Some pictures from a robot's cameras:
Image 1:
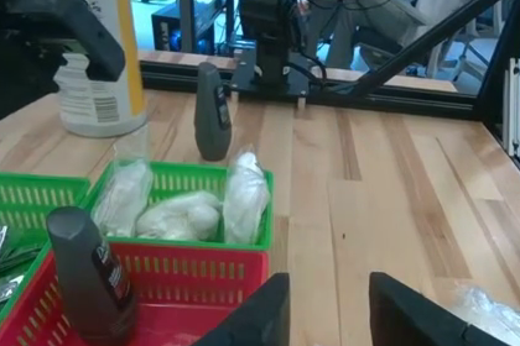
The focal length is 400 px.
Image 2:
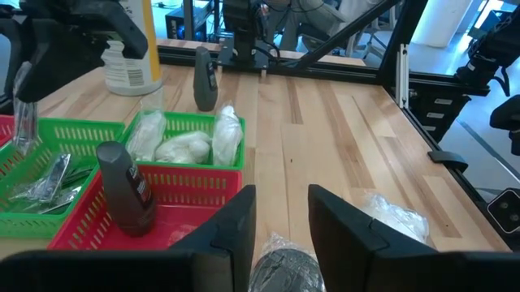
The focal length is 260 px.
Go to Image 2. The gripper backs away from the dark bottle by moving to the right.
